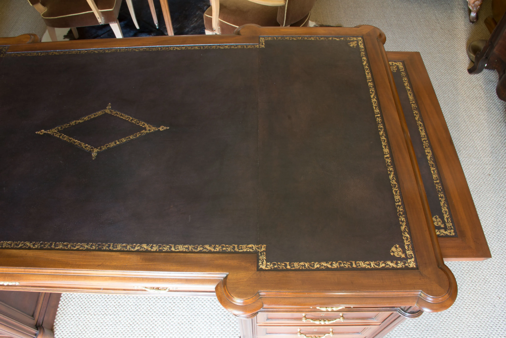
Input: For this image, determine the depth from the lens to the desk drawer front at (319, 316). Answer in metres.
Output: 1.177 m.
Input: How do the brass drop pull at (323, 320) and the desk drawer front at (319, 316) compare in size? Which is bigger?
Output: The desk drawer front.
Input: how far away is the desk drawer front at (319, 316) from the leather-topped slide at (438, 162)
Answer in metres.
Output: 0.638 m.
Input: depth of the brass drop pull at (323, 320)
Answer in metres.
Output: 1.181 m.
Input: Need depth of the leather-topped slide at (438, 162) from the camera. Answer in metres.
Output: 1.347 m.
